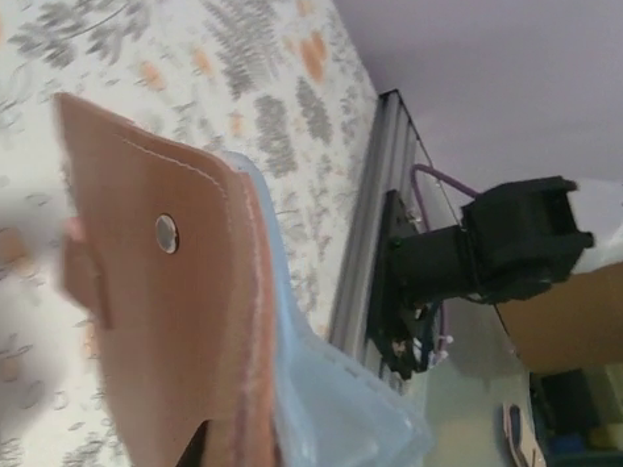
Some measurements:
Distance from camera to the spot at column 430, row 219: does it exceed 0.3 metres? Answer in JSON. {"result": true}
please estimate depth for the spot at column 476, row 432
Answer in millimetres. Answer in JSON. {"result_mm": 645}
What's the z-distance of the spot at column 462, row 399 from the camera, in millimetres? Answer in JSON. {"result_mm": 633}
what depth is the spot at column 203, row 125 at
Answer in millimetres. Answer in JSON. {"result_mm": 324}
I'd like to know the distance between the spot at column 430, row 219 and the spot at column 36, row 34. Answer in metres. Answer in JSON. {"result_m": 0.573}
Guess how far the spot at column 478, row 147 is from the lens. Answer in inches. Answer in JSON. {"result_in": 31.4}
